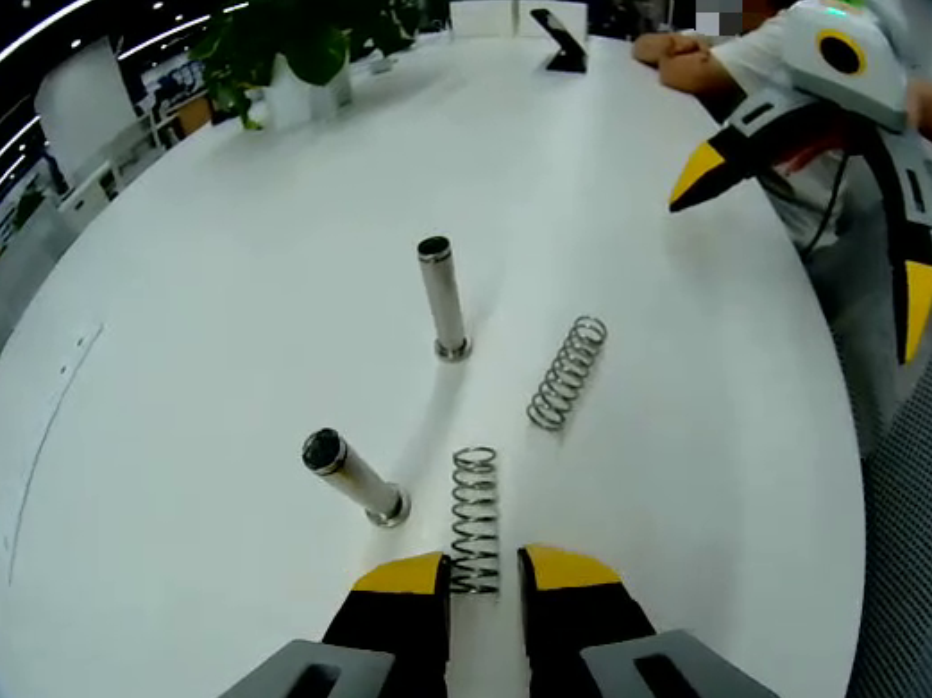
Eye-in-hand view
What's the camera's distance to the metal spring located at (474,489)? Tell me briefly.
Somewhere near 13.8 centimeters.
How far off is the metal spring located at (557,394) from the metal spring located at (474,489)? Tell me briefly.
About 5.2 centimeters, straight-line.
